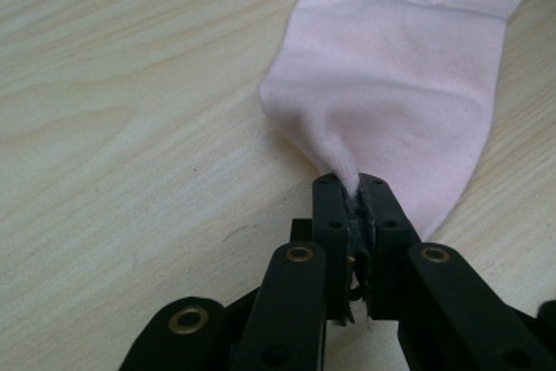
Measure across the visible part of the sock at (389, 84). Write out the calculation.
Real span ≈ 8.0 cm
Endpoints: (284, 39), (489, 127)
Span in pixels = √((489 - 284)² + (127 - 39)²) = 223 px
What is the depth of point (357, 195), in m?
0.094
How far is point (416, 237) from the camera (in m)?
0.076
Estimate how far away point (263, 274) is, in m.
0.106
